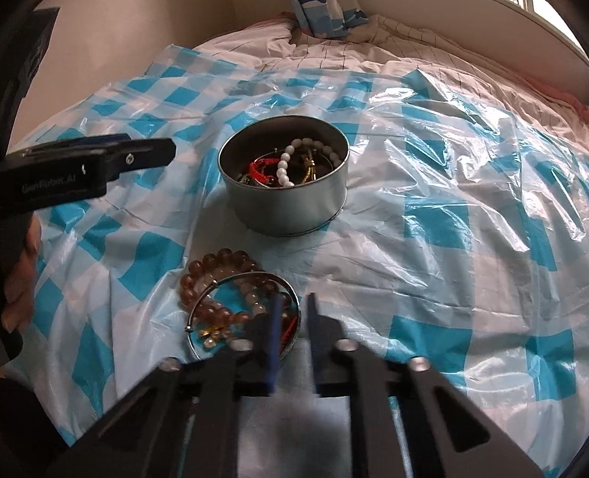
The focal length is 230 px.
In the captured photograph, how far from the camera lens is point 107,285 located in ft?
0.512

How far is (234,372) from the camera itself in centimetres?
6.2

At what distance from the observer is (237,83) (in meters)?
0.405

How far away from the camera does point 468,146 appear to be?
212 millimetres

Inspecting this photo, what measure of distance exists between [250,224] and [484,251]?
0.586 ft

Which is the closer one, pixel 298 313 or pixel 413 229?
pixel 298 313

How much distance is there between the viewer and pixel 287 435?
0.263 feet

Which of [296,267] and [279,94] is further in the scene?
[279,94]

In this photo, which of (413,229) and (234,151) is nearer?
(413,229)

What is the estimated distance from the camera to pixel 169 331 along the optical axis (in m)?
0.119

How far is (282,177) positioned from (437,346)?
0.154m

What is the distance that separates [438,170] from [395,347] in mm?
178

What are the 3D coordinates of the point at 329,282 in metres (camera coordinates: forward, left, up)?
(0.142, -0.022, -0.027)

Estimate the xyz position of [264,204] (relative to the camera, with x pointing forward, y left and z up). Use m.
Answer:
(0.149, 0.019, 0.022)

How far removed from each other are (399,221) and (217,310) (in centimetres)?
13.7

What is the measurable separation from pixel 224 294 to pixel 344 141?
138 mm

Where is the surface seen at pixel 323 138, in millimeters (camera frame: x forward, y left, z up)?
(185, -25, 86)

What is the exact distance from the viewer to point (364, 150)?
0.220 m

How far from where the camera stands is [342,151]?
0.551ft

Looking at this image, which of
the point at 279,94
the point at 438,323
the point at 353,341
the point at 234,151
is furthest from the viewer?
the point at 279,94

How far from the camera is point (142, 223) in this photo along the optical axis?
0.193m

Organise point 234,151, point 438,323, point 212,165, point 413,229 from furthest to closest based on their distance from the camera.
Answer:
point 212,165
point 234,151
point 413,229
point 438,323
